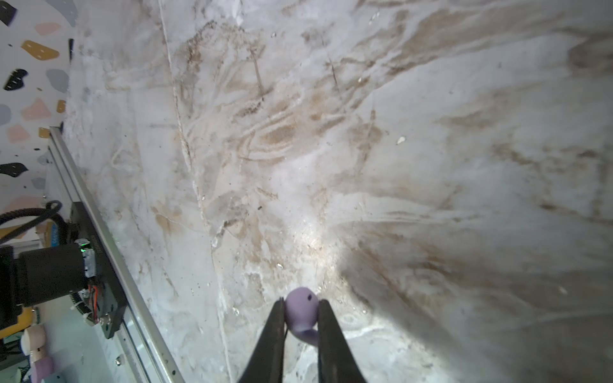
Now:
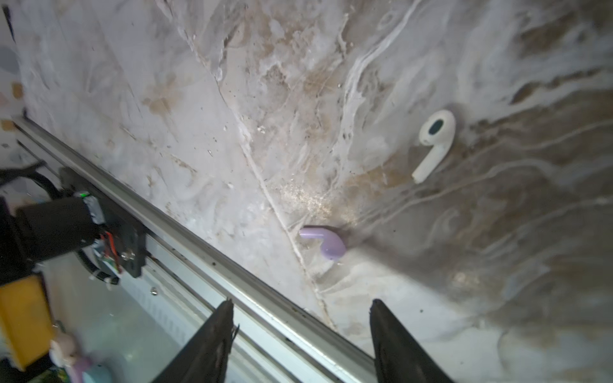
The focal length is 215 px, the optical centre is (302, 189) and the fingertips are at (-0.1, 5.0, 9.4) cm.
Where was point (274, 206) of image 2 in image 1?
[230, 376]
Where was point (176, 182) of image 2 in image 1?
[160, 289]
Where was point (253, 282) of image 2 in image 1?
out of view
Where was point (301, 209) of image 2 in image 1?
out of view
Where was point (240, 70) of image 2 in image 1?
[231, 253]
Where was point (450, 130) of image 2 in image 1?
out of view
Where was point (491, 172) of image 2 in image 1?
out of view
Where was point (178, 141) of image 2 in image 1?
[170, 261]
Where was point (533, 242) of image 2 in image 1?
out of view
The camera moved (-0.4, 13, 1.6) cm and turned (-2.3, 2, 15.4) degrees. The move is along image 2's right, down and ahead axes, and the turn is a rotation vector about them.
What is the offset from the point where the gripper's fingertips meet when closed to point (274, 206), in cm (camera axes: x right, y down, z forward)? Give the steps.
In image 1: (230, 376)
Lens distortion: small
With the camera's turn undone = (230, 376) rotated by (2.3, -2, -15.4) degrees = (274, 376)
Shift in y = 376 - 206 = 170 px
Pixels from centre = 376 - 189 = 187 px
Depth = (focal length * move down - pixels from centre * move ahead) / shift = (215 * 13 - 187 * 1.6) / 170 = (2795 - 299.2) / 170 = 2495.8 / 170 = 14.7 cm
Right of the camera = (x - centre x) * depth / focal length = (274 - 302) * 14.7 / 215 = -1.9 cm
Down from the camera = (y - centre y) * depth / focal length = (206 - 189) * 14.7 / 215 = 1.2 cm
Offset = (right, down, depth) - fingertips = (-1.9, 1.2, 14.7) - (-0.1, 5.0, 9.4) = (-1.8, -3.8, 5.3) cm
Between the fingers? no
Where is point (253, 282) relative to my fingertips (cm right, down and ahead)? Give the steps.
In image 1: out of view, so can't triangulate
Estimated depth ~ 19.1 cm
Right of the camera ~ -4.3 cm
Down from the camera ~ 7.7 cm
Offset = (right, down, depth) - fingertips = (-4.3, 7.7, 19.1) - (-0.1, 5.0, 9.4) = (-4.2, 2.7, 9.7) cm
Between the fingers? no
